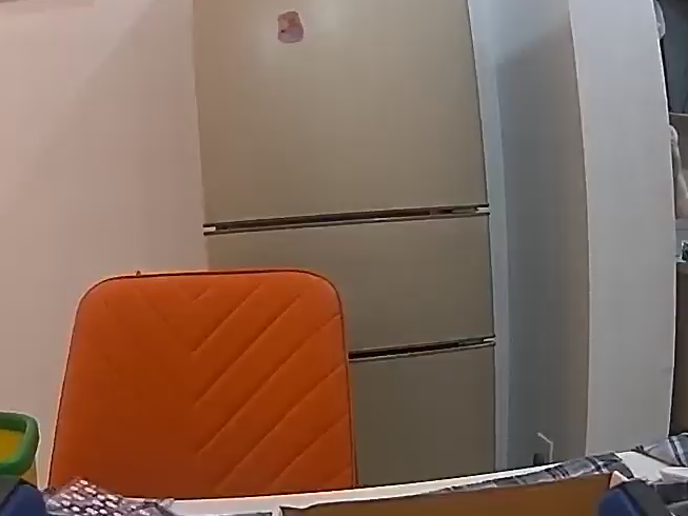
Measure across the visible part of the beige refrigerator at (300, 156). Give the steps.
Actual span ≈ 50.8 cm
Opposite edges: (203, 162), (481, 145)
Apparent span = √((481 − 203)² + (162 − 145)²) = 279 px
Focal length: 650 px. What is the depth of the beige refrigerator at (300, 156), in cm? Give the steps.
Distance from the camera = focal length × actual span / apparent span = 650 × 50.8 / 279 = 118.4 cm
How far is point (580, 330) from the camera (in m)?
1.335
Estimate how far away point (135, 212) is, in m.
1.607
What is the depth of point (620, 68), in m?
1.239
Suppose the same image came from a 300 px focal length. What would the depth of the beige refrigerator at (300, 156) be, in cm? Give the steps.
Distance from the camera = focal length × actual span / apparent span = 300 × 50.8 / 279 = 54.6 cm
